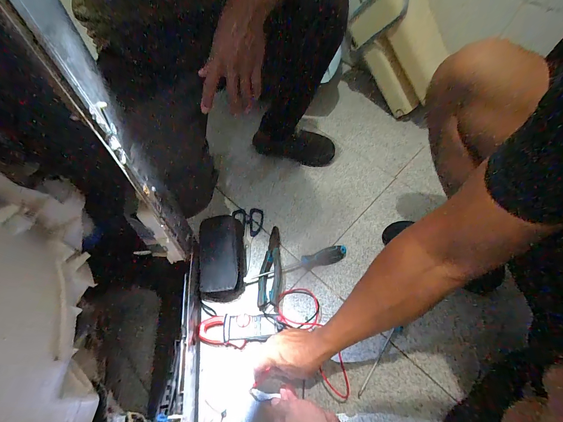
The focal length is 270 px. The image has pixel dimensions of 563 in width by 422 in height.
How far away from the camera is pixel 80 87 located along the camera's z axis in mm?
223

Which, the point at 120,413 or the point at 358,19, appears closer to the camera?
the point at 120,413

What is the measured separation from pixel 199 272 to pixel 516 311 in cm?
64.9

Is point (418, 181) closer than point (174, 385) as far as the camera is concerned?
No

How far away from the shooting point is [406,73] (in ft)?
3.53

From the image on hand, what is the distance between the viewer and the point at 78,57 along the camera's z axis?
0.23 metres

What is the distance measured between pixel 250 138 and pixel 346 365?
62.9 cm

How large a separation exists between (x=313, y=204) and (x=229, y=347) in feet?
1.34

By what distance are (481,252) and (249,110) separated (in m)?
0.62

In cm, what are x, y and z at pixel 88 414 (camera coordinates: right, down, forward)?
(-21.0, 22.1, 28.9)

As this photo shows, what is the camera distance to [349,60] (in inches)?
37.31

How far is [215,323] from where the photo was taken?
1.828 feet

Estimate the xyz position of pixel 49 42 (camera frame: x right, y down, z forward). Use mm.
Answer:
(-168, -122, 192)

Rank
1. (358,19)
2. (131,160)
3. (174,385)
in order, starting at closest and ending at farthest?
1. (131,160)
2. (174,385)
3. (358,19)

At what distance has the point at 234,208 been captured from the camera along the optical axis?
0.72 meters

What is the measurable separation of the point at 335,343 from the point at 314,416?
10.9 cm

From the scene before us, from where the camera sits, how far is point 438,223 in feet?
1.08

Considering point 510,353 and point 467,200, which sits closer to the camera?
point 467,200

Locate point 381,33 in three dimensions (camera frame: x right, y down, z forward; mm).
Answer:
(300, -535, 799)

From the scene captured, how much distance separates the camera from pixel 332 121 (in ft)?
3.02

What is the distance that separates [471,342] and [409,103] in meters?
1.05

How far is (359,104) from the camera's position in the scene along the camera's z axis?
977 mm

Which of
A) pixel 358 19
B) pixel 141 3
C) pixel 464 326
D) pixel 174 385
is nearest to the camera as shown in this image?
pixel 141 3
